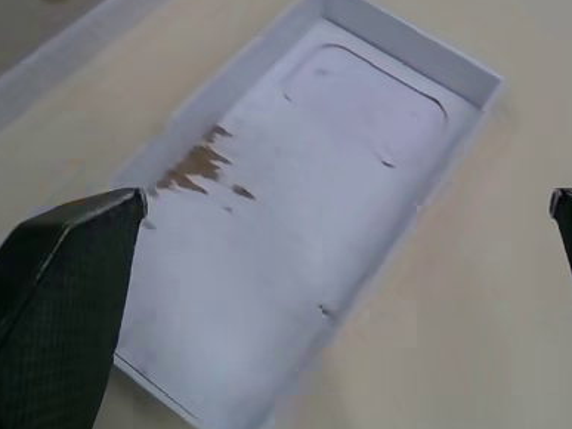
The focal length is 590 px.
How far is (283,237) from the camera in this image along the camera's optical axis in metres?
0.227

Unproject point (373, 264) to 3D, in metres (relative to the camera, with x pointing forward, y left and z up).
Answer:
(0.223, -0.033, -0.019)

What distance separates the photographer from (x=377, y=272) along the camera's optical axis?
8.58 inches

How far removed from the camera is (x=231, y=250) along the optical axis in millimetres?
222

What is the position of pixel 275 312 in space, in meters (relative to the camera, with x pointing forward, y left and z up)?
(0.213, 0.003, -0.035)

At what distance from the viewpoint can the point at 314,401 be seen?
0.654 feet

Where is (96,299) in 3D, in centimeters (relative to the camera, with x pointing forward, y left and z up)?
(8.1, 2.5, -1.1)

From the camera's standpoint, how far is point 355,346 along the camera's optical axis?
0.681ft

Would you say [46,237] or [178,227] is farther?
[178,227]

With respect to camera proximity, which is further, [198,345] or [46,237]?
[198,345]

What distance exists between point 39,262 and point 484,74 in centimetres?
22.4

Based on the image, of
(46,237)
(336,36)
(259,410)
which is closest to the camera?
(46,237)

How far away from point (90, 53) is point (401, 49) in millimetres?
140

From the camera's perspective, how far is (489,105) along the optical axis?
246mm

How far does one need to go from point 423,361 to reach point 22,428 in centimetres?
16.1

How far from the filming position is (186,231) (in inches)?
8.78

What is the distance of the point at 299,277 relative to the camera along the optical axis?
0.220 metres

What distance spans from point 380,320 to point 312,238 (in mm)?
41

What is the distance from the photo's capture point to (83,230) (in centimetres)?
7.8

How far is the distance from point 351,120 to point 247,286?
8.8 centimetres

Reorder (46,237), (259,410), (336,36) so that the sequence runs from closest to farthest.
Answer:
(46,237) < (259,410) < (336,36)

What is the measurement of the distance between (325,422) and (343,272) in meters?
0.054
